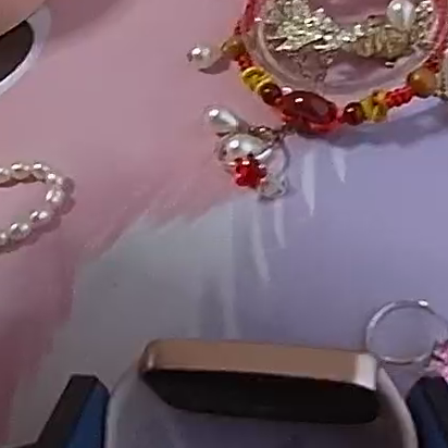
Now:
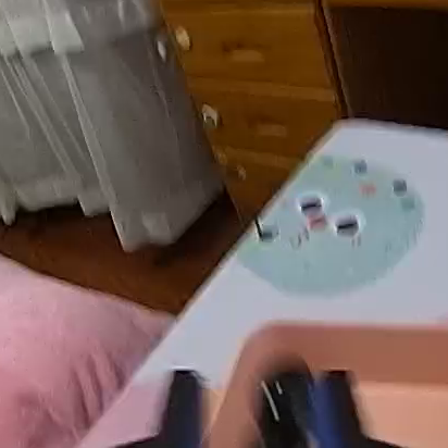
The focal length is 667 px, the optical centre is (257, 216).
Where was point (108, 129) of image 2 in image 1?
out of view
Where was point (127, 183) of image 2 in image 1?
out of view
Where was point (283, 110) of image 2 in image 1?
out of view
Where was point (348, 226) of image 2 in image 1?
out of view
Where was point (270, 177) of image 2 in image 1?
out of view
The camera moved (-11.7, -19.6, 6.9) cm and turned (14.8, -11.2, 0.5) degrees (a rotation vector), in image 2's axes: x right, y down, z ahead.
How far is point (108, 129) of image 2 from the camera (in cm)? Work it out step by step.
Same point in image 1: out of view, so can't triangulate
Estimated depth ≈ 126.5 cm
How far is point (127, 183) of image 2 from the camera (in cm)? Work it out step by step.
Same point in image 1: out of view, so can't triangulate
Estimated depth ≈ 134.1 cm
